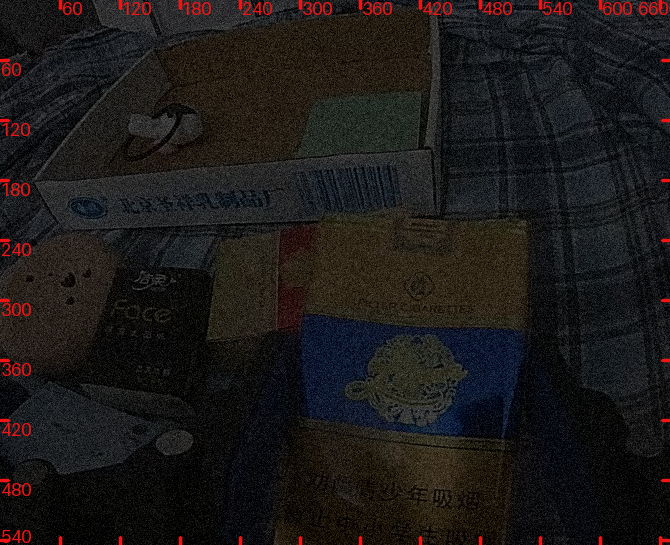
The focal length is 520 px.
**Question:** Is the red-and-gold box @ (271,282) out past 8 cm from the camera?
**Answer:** yes

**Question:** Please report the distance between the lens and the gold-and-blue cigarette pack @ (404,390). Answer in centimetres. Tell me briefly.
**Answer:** Depth: 11.0 cm.

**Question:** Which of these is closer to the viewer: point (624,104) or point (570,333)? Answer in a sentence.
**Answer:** It looks like point (570,333) is nearer.

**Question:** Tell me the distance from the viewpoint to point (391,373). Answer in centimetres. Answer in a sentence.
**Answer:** The camera is 11.2 cm from point (391,373).

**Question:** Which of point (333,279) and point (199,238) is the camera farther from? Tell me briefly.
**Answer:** Point (199,238), I'd say.

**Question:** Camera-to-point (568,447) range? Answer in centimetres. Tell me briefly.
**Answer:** Around 8.2 cm.

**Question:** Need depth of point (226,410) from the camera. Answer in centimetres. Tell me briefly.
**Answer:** 9.4 cm, roughly.

